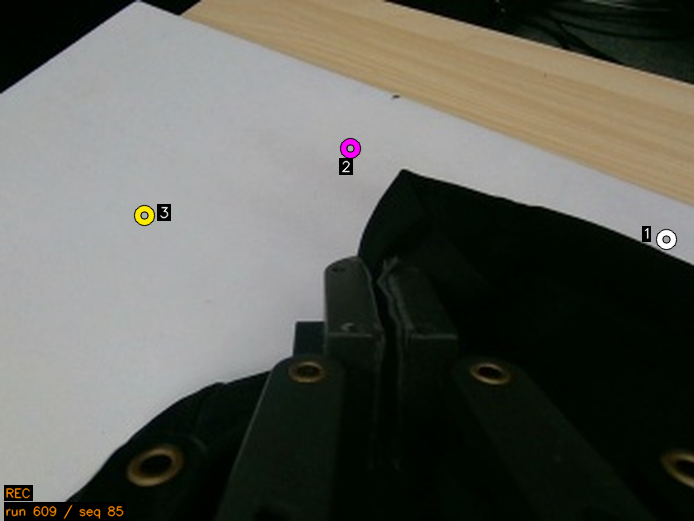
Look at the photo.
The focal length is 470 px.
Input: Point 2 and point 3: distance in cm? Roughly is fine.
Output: about 9 centimeters
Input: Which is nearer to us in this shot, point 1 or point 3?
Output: point 1
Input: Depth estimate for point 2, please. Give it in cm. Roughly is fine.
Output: about 21 centimeters
